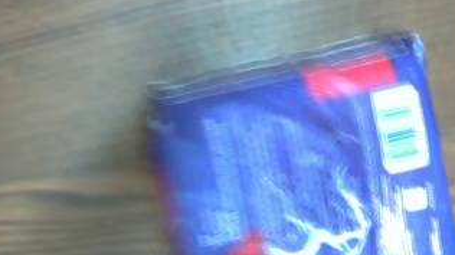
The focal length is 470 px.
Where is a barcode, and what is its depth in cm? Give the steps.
Position in the image: (398, 105)
Edge pixels: (393, 88), (409, 169)
Size in pixels = √((409 − 393)² + (169 − 88)²) = 83 px
True size ≈ 3.6 cm
Distance = focal length × true size / size in pixels = 470 × 3.6 / 83 = 20.4 cm
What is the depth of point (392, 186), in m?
0.206
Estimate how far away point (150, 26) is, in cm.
24.5
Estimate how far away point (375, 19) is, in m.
0.259
